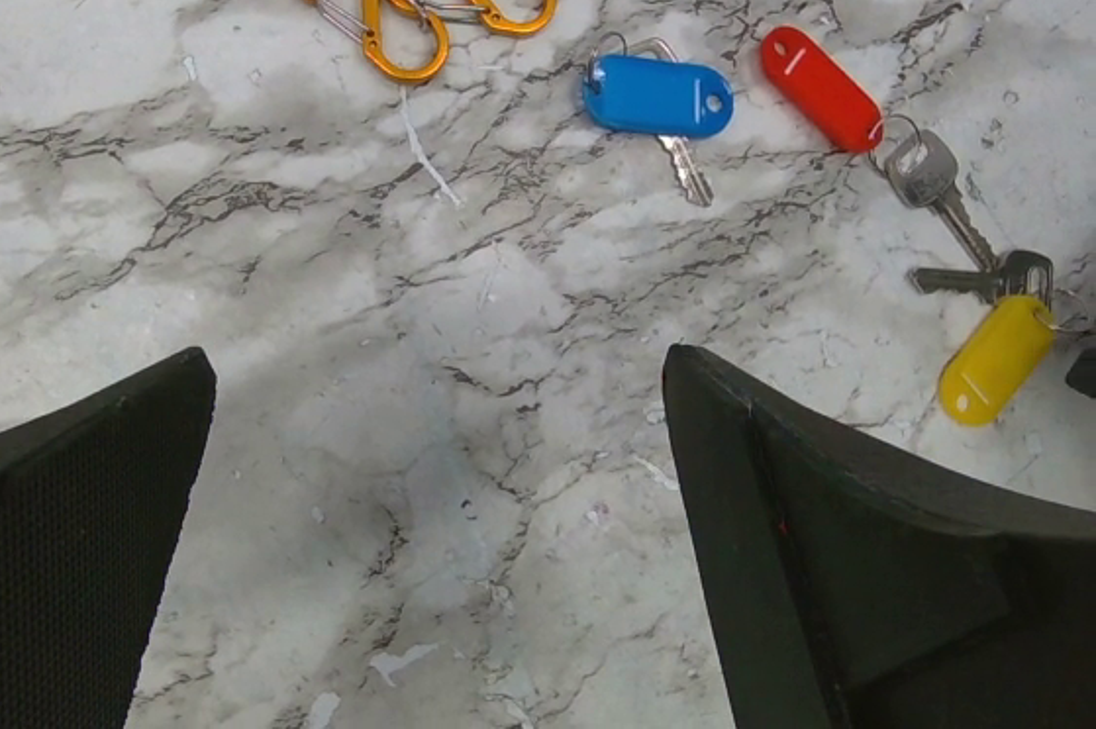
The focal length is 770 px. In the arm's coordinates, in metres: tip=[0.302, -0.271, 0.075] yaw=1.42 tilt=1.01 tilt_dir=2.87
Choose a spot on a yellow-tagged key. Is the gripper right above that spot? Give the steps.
Yellow-tagged key: pixel (1010, 341)
Where the gripper would land: (405, 365)
Offset right in the picture ≈ 0.191 m
Offset up in the picture ≈ 0.006 m
Picture right, in the arm's axes = (cos(yaw), sin(yaw)) = (cos(1.42), sin(1.42)) = (0.150, 0.989)
Picture up, in the arm's axes = (-sin(yaw), cos(yaw)) = (-0.989, 0.150)
Move = offset right * picture right + offset up * picture up = 0.191 * (0.150, 0.989) + 0.006 * (-0.989, 0.150) = (0.023, 0.190) m
New position = tip + move = (0.302, -0.271) + (0.023, 0.190) = (0.325, -0.081) m
Length of the move = sqrt(0.023^2 + 0.190^2) = 0.191 m
Lined up (within 0.02 m)? 0.191 >= 0.02, so no
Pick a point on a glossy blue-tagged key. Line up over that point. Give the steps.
Glossy blue-tagged key: pixel (632, 93)
Where the gripper would land: (405, 365)
Offset right in the picture ≈ 0.064 m
Offset up in the picture ≈ 0.078 m
Picture right, in the arm's axes = (cos(yaw), sin(yaw)) = (cos(1.42), sin(1.42)) = (0.150, 0.989)
Picture up, in the arm's axes = (-sin(yaw), cos(yaw)) = (-0.989, 0.150)
Move = offset right * picture right + offset up * picture up = 0.064 * (0.150, 0.989) + 0.078 * (-0.989, 0.150) = (-0.068, 0.075) m
New position = tip + move = (0.302, -0.271) + (-0.068, 0.075) = (0.234, -0.196) m
Length of the move = sqrt((-0.068)^2 + 0.075^2) = 0.101 m
Lined up before moving (within 0.02 m)? 0.101 >= 0.02, so no
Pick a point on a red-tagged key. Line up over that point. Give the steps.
Red-tagged key: pixel (802, 67)
Where the gripper would land: (405, 365)
Offset right in the picture ≈ 0.121 m
Offset up in the picture ≈ 0.090 m
Picture right, in the arm's axes = (cos(yaw), sin(yaw)) = (cos(1.42), sin(1.42)) = (0.150, 0.989)
Picture up, in the arm's axes = (-sin(yaw), cos(yaw)) = (-0.989, 0.150)
Move = offset right * picture right + offset up * picture up = 0.121 * (0.150, 0.989) + 0.090 * (-0.989, 0.150) = (-0.071, 0.133) m
New position = tip + move = (0.302, -0.271) + (-0.071, 0.133) = (0.231, -0.138) m
Length of the move = sqrt((-0.071)^2 + 0.133^2) = 0.151 m
Lined up before moving (within 0.02 m)? 0.151 >= 0.02, so no
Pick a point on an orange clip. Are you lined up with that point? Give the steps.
Orange clip: pixel (365, 32)
Where the gripper would land: (405, 365)
Offset right in the picture ≈ -0.013 m
Offset up in the picture ≈ 0.091 m
Picture right, in the arm's axes = (cos(yaw), sin(yaw)) = (cos(1.42), sin(1.42)) = (0.150, 0.989)
Picture up, in the arm's axes = (-sin(yaw), cos(yaw)) = (-0.989, 0.150)
Move = offset right * picture right + offset up * picture up = -0.013 * (0.150, 0.989) + 0.091 * (-0.989, 0.150) = (-0.092, 0.001) m
New position = tip + move = (0.302, -0.271) + (-0.092, 0.001) = (0.210, -0.270) m
Length of the move = sqrt((-0.092)^2 + 0.001^2) = 0.092 m
Lined up (within 0.02 m)? 0.092 >= 0.02, so no
